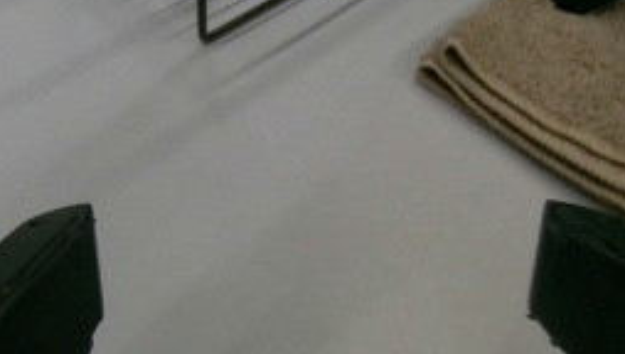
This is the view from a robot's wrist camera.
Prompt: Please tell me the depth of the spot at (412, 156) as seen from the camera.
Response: Around 23 cm.

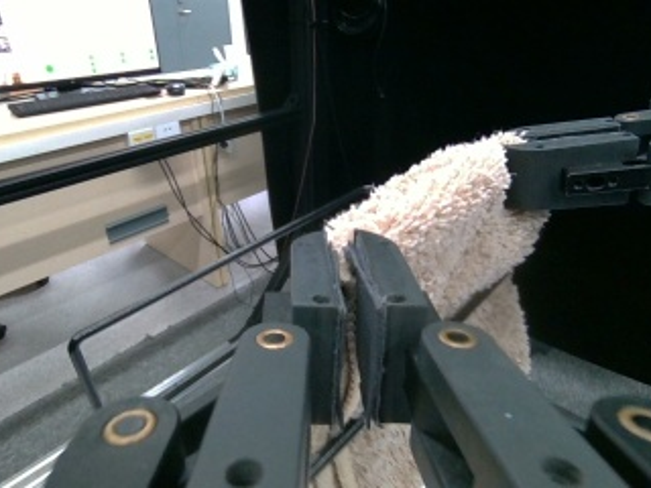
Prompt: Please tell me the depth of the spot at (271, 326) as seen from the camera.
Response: Around 7 cm.

